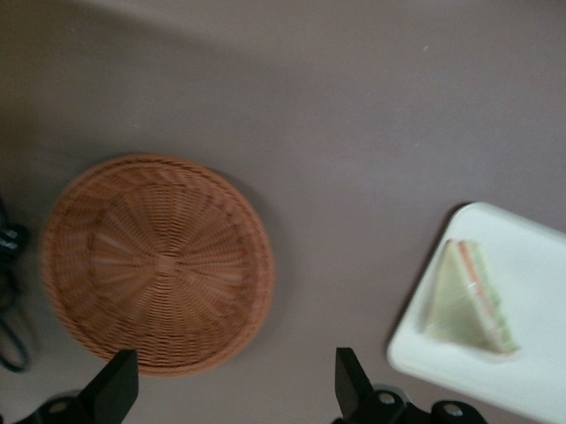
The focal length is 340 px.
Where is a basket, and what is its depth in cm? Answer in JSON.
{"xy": [157, 268], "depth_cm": 43.9}
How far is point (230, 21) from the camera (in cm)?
39.3
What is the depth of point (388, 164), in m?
0.418
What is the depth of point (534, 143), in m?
0.411
